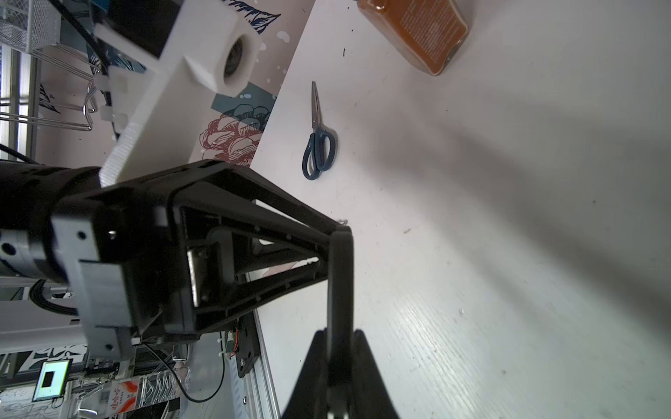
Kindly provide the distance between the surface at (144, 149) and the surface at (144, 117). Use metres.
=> 0.012 metres
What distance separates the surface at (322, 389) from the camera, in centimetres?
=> 6.7 centimetres
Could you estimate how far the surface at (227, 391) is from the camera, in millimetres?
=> 421 millimetres
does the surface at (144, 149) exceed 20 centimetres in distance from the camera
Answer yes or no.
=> No
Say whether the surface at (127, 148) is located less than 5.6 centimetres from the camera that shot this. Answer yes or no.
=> No
